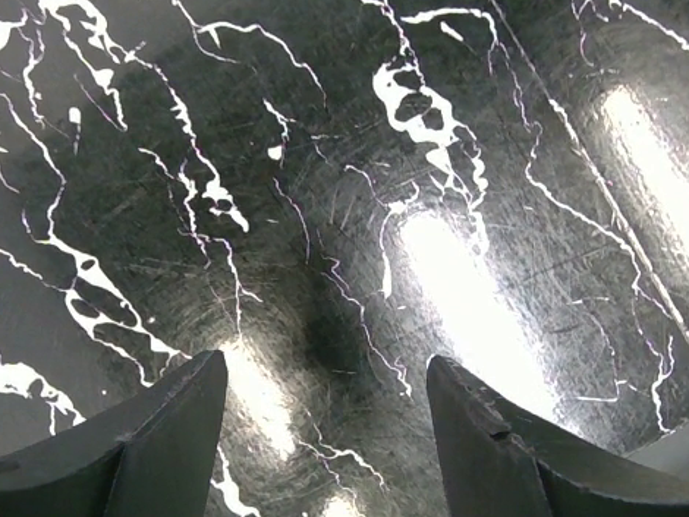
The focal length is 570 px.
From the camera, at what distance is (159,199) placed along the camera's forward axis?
25.1cm

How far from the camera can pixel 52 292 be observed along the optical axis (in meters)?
0.252

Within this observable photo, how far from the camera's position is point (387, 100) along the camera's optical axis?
9.87 inches

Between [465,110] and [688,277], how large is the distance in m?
0.121

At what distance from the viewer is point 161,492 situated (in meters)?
0.095

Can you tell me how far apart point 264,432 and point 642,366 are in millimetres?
169

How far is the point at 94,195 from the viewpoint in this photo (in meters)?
0.252

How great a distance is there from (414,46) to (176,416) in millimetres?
199

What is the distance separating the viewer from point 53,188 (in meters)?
0.252

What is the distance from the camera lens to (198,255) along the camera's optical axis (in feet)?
0.824

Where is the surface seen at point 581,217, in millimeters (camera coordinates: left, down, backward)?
(-102, -17, -249)

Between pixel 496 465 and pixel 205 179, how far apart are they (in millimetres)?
195

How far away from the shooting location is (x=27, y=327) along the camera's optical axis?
25.2cm

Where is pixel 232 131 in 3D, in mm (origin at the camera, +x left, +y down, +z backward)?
(49, -55, -251)

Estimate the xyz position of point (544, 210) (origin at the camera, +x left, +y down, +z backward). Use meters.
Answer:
(-0.086, -0.021, -0.250)

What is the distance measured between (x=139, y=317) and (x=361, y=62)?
14.8 cm

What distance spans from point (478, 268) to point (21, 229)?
0.203 m

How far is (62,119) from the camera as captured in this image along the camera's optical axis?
0.252 meters
